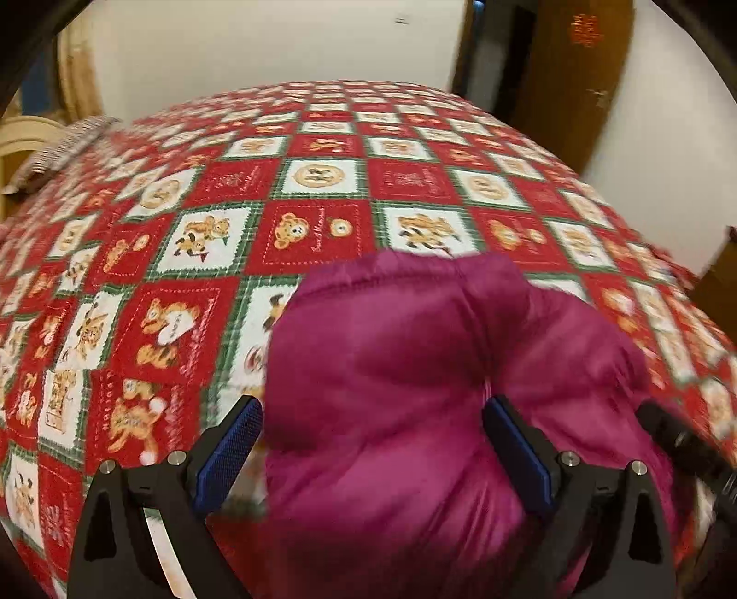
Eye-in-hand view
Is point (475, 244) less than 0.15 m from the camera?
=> No.
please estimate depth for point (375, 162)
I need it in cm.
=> 29.6 cm.
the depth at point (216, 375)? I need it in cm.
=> 13.6 cm.
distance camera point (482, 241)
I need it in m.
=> 0.227 m.
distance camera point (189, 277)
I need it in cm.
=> 17.5 cm.
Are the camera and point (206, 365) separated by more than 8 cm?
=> Yes.
